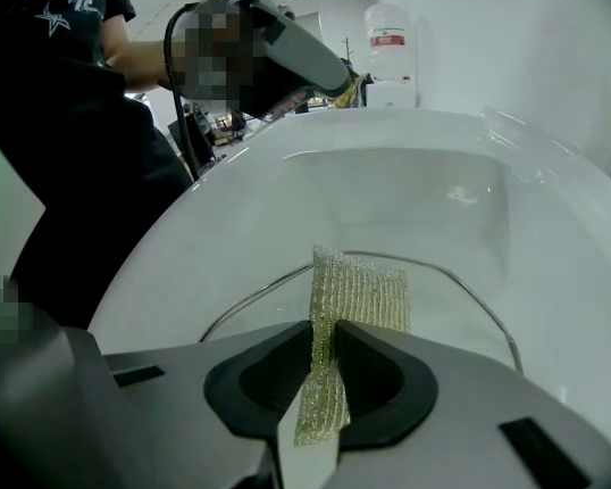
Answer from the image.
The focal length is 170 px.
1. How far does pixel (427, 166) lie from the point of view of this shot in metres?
0.188
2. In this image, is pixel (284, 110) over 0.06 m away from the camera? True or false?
True
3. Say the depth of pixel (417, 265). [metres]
0.205
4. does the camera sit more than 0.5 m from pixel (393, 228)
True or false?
False
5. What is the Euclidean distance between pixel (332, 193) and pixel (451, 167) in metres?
0.179
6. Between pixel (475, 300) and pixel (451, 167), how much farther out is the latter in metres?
0.025
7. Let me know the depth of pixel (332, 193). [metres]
0.242
